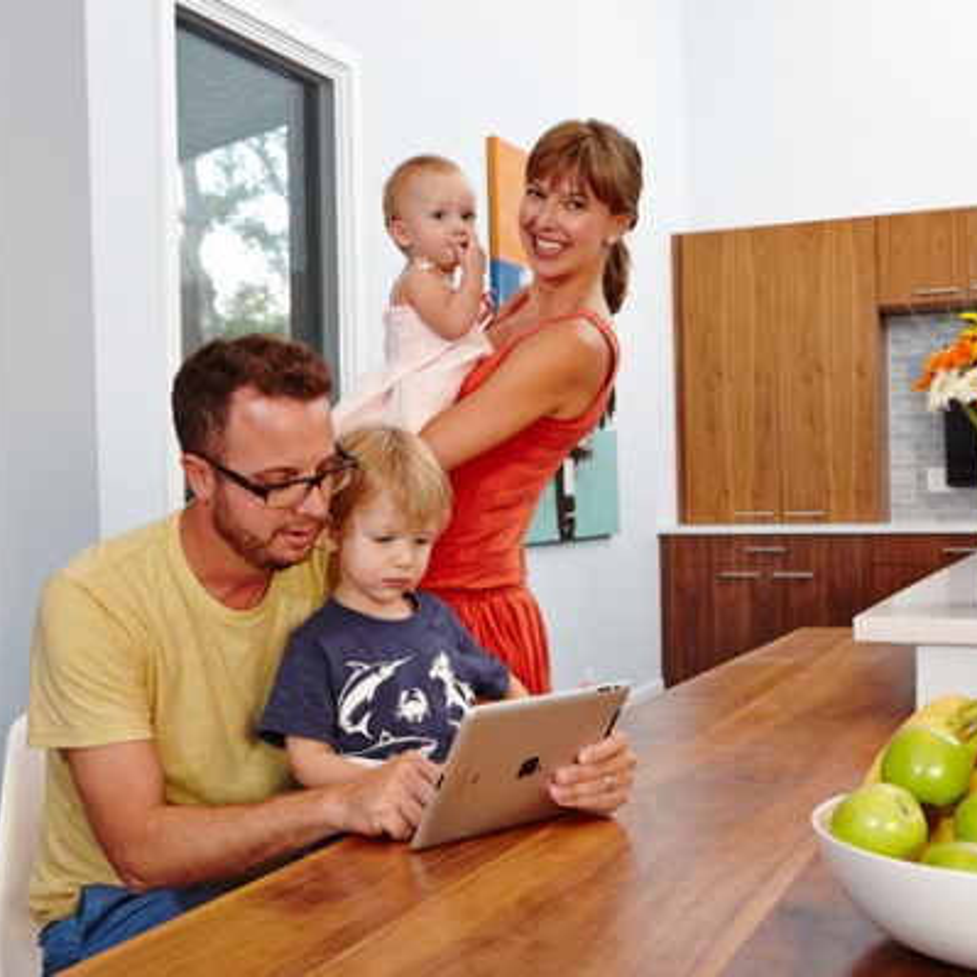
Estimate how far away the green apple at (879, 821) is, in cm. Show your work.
Endpoints: (829, 827), (929, 827)
Actual size ≈ 7.0 cm
Size in the image = 929 - 829 = 100 px
Focal length ≈ 1430 px
Distance from the camera = focal length · actual size / size in the image = 1430 · 7.0 / 100 = 100.1 cm
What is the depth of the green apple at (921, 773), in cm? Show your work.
Endpoints: (889, 742), (969, 790)
Actual size ≈ 7.0 cm
Size in the image = √((969 - 889)² + (790 - 742)²) = 93 px
Distance from the camera = focal length · actual size / size in the image = 1430 · 7.0 / 93 = 107.6 cm
